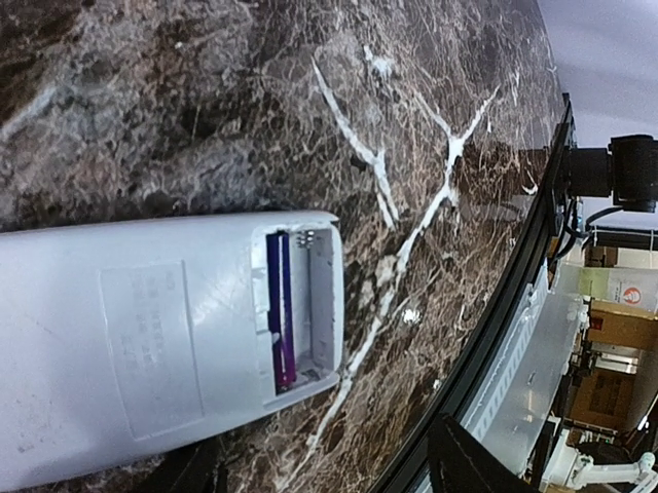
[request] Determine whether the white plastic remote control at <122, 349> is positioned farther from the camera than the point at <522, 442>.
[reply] no
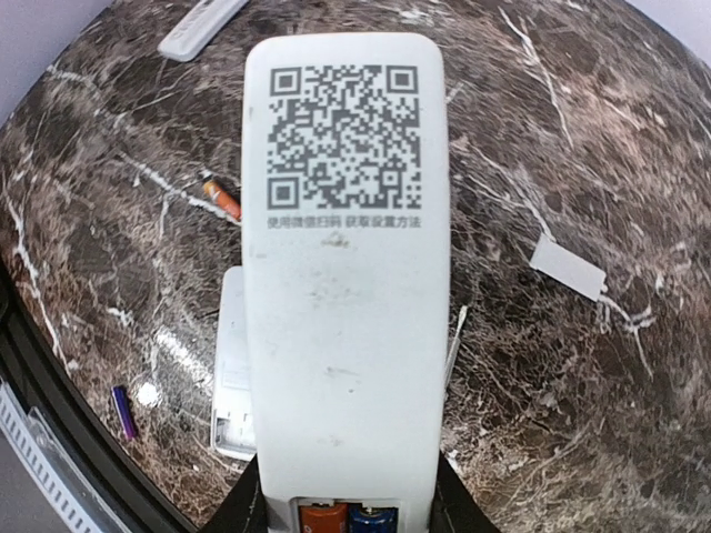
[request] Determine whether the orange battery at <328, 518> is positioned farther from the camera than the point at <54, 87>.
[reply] no
